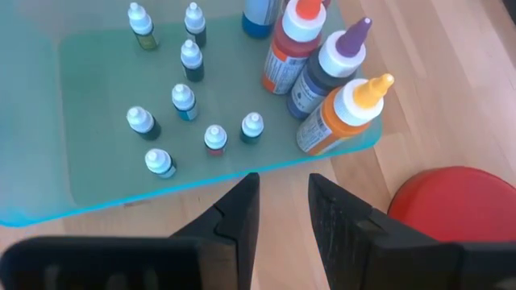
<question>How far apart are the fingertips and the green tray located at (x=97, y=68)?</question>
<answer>0.227 m</answer>
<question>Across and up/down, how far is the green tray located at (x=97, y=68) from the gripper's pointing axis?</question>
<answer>left: 0.160 m, up: 0.037 m</answer>
